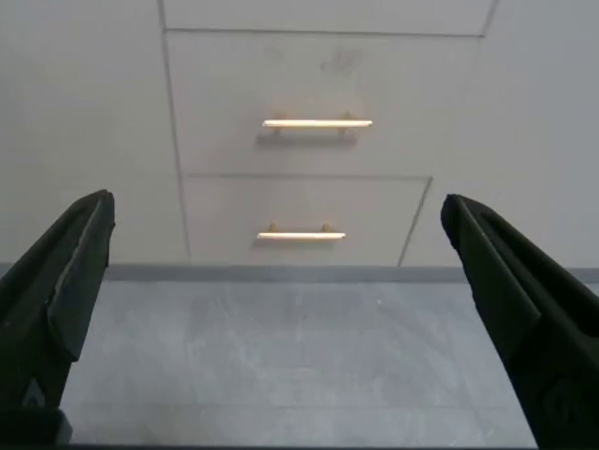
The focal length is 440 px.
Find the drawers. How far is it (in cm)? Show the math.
Pixel: (224, 104)
Endpoints: (173, 103), (455, 105)
Size in pixels = sqrt((455 - 173)^2 + (105 - 103)^2) = 282 px
Real size ≈ 42.6 cm
Depth = focal length * real size / size in pixels = 440 * 42.6 / 282 = 66.5 cm
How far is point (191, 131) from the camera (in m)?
0.68
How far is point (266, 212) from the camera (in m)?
0.80
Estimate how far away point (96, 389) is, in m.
0.74
